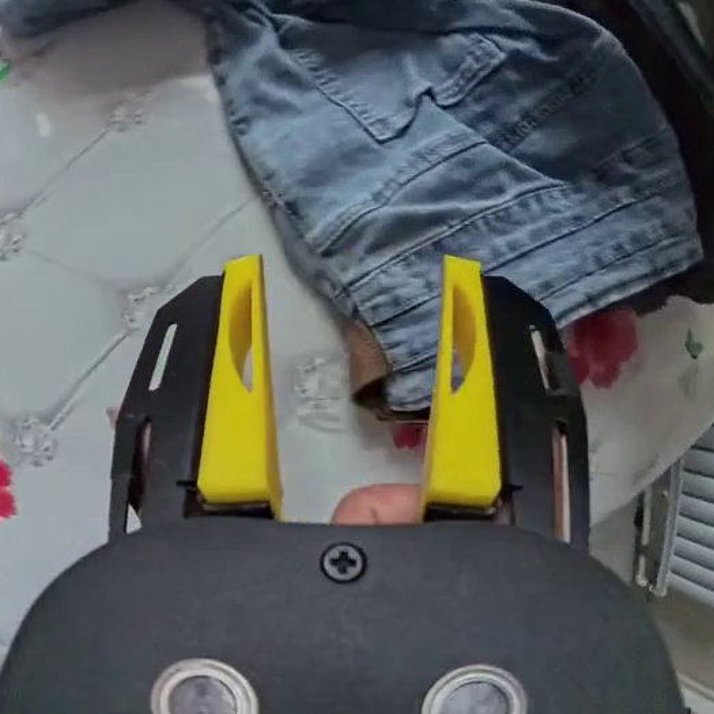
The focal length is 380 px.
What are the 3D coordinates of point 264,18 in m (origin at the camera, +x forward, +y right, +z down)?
(0.227, -0.075, -0.276)

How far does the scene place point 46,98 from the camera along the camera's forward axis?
0.19 meters

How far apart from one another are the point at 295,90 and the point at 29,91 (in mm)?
234

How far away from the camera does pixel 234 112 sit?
0.757 ft

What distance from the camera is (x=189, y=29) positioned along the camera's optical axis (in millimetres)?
219

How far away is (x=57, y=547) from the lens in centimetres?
22.3

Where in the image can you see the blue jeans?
(435, 144)

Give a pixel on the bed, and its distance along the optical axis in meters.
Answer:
[82, 174], 0.210 meters

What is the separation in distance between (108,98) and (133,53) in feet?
0.16

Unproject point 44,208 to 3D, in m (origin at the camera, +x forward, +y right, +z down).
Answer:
(0.205, -0.228, -0.096)

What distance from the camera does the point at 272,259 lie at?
0.821 ft

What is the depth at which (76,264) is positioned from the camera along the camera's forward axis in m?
0.22

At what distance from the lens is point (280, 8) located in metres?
0.23

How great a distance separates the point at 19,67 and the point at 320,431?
15.78 inches

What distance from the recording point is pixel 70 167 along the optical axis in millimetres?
207

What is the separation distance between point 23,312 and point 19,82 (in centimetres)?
20.3
